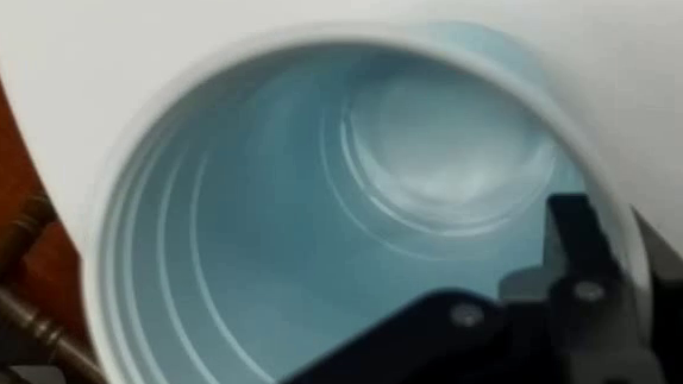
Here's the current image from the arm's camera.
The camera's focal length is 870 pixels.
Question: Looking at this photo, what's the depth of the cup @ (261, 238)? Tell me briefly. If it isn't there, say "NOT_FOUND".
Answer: Maybe 221 mm.

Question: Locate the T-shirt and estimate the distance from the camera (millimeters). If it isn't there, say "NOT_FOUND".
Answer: NOT_FOUND

